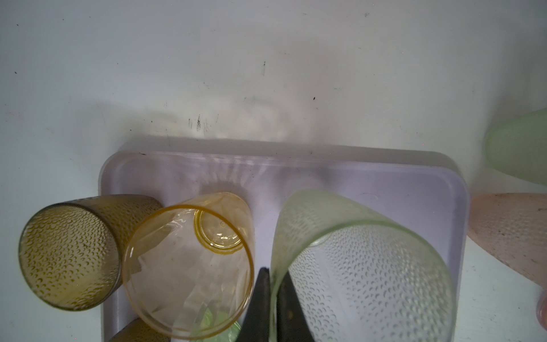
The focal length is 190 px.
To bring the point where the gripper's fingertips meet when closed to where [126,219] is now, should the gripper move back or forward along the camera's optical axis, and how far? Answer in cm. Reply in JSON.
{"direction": "forward", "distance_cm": 5.3}

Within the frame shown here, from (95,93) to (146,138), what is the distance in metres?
0.069

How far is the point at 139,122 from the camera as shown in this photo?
204 mm

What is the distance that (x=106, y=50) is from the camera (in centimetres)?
19.9

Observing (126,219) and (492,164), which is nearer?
(126,219)

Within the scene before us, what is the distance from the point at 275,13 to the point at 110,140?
8.38 inches

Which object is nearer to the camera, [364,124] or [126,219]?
[126,219]

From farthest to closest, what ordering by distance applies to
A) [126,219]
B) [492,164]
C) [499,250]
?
[492,164] > [499,250] > [126,219]

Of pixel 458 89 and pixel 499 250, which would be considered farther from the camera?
pixel 458 89

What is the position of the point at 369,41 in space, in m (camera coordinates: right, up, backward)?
(0.099, 0.118, -0.194)

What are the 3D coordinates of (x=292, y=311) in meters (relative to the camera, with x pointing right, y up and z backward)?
(0.007, -0.047, -0.067)

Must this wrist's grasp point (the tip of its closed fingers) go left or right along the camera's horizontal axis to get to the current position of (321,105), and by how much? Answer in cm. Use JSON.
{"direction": "right", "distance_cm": 5.2}

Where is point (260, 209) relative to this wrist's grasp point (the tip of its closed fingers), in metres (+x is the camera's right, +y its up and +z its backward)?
(-0.012, 0.007, -0.114)

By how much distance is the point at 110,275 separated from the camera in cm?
16.8

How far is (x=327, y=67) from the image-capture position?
0.197 m

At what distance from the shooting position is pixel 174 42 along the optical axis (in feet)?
0.647

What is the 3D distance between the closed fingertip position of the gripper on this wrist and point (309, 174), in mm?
124

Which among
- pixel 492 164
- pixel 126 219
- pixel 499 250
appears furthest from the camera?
pixel 492 164

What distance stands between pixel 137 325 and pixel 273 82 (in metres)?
0.281

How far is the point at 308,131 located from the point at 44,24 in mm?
293

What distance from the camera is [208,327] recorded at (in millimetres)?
133

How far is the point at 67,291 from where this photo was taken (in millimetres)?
146

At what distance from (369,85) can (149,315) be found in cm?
26.0

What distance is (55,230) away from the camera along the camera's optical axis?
152mm

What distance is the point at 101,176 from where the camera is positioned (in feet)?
0.648

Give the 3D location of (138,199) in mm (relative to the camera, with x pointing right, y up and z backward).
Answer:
(-124, -29, -179)

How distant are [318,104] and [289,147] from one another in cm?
5.1
